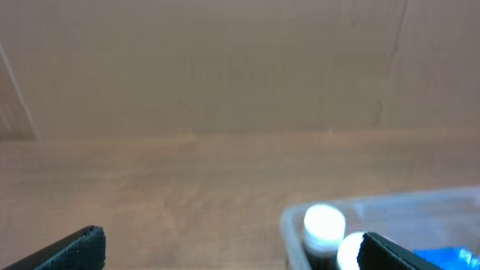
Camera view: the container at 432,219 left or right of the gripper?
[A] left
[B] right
[B] right
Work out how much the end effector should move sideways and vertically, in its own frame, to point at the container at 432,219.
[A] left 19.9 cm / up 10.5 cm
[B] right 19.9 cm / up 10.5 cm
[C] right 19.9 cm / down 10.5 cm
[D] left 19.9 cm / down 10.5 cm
[C] right 19.9 cm / down 10.5 cm
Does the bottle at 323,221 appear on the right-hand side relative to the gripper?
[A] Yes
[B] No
[A] Yes
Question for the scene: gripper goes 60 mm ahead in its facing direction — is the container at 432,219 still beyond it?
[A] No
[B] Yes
[B] Yes
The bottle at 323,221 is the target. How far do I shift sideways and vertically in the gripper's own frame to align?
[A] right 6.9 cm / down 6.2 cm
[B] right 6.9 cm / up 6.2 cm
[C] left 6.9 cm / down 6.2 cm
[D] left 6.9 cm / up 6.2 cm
[A] right 6.9 cm / down 6.2 cm
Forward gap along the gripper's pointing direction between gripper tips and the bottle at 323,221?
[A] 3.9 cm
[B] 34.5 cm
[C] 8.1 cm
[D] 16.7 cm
[C] 8.1 cm
